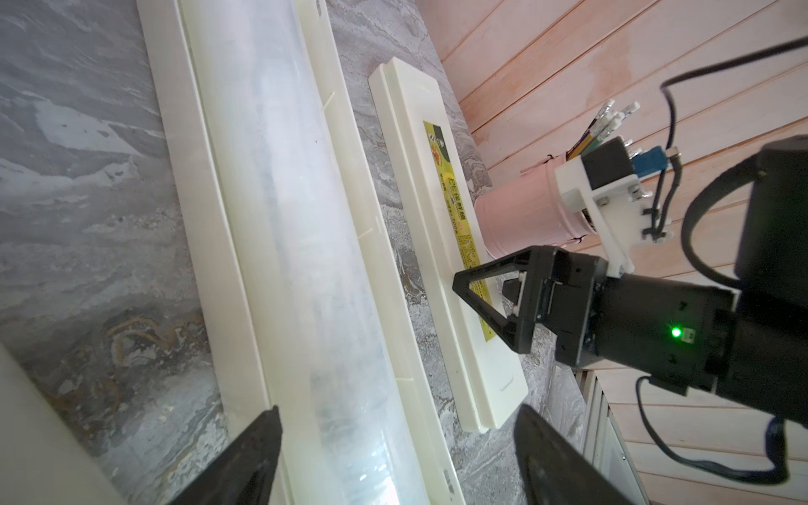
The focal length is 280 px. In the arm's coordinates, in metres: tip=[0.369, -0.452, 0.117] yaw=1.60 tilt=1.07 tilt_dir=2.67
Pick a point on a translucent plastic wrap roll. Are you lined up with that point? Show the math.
Translucent plastic wrap roll: at (349, 453)
Going straight down, the gripper lands at: (349, 413)
Gap right in the picture ≈ 0.002 m
Gap up in the picture ≈ -0.013 m
Picture right, in the arm's axes = (cos(yaw), sin(yaw)) = (cos(1.60), sin(1.60)) = (-0.029, 1.000)
Picture up, in the arm's axes = (-sin(yaw), cos(yaw)) = (-1.000, -0.029)
Move = gap right · picture right + gap up · picture up = 0.002 · (-0.029, 1.000) + (-0.013) · (-1.000, -0.029) = (0.013, 0.002) m
New position = tip + move = (0.369, -0.452) + (0.013, 0.002) = (0.382, -0.450) m
Length of the move = √(0.013² + 0.002²) = 0.013 m
Lined up (within 0.02 m)? 0.013 < 0.02, so yes
